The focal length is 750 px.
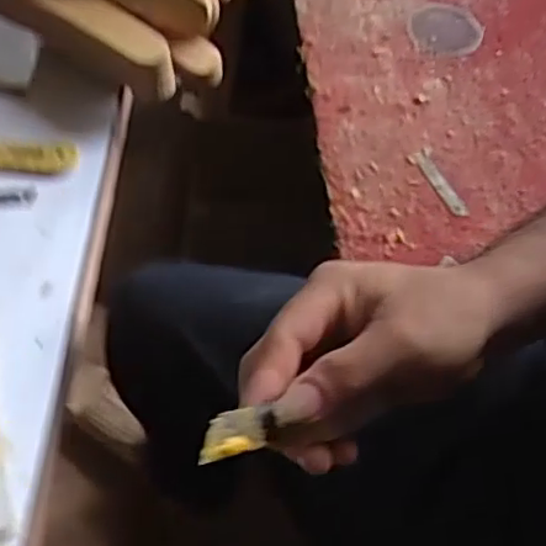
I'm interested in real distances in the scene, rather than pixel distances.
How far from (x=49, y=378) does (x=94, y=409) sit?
1.295 ft

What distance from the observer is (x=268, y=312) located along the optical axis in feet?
1.92

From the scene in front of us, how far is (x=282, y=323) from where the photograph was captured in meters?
0.33

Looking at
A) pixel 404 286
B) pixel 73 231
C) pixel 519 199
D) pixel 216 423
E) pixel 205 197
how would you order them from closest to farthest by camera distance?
pixel 216 423 → pixel 404 286 → pixel 73 231 → pixel 519 199 → pixel 205 197

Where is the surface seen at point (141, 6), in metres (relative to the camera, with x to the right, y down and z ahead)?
(-0.130, -0.262, 0.750)

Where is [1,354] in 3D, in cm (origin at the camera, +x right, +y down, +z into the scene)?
(-21.8, 6.6, 60.2)

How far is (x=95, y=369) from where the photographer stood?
975 mm

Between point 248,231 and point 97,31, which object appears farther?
point 248,231

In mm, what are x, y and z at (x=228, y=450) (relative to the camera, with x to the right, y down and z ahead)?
(-18, 72, 300)

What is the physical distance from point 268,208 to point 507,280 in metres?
0.85

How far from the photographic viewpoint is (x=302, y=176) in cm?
117.7

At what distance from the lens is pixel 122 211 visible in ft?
3.74

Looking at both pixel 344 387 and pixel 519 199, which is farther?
pixel 519 199

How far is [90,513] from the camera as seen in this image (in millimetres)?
992

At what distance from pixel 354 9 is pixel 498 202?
1.134 ft

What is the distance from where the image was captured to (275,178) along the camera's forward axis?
3.835 feet

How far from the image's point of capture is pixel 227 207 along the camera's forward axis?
118.1 cm

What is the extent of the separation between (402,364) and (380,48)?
0.70 metres

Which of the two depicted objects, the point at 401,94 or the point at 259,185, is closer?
the point at 401,94

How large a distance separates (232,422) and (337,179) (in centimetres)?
55.1

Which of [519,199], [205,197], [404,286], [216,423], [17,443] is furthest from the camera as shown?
[205,197]

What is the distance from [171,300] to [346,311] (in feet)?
0.91

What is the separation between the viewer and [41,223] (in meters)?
0.69
